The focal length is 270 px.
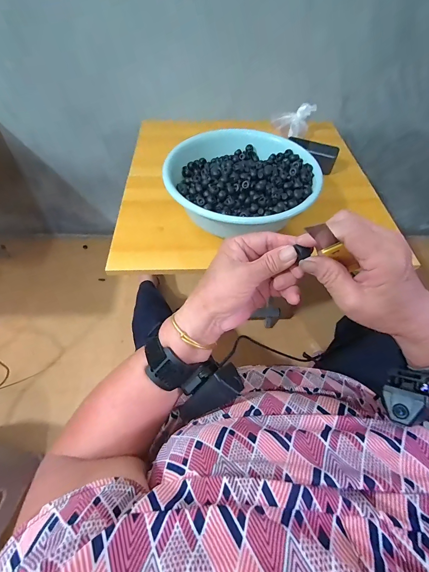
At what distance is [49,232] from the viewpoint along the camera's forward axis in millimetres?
1137

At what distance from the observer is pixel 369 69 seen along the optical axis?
2.236 feet

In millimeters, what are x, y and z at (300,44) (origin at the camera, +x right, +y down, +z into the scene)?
(203, -573, 633)

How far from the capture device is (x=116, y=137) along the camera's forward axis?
821mm

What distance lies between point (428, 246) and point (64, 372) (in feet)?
4.471

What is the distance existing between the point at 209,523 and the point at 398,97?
0.989m

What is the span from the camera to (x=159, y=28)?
2.183 feet

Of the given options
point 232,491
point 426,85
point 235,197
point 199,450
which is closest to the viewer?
point 232,491

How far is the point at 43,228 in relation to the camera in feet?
3.672

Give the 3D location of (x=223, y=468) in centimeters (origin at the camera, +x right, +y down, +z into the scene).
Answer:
(0.7, 12.6, 18.5)

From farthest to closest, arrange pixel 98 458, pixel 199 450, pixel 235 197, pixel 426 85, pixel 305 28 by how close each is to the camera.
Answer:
pixel 426 85 → pixel 305 28 → pixel 235 197 → pixel 98 458 → pixel 199 450

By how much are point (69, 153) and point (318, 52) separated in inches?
29.40

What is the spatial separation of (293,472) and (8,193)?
1.215 meters

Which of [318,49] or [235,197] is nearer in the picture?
[235,197]

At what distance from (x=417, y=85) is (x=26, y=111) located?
3.393ft

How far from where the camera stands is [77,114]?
29.63 inches

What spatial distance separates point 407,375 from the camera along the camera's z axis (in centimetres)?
23.9

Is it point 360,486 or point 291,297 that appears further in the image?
point 291,297

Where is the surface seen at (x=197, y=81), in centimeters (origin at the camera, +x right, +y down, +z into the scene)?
(-4.7, -57.1, 74.5)

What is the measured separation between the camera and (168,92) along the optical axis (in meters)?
0.769

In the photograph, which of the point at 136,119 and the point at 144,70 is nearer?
the point at 144,70

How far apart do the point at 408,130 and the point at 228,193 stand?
67.8cm

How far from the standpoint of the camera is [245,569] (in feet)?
0.420
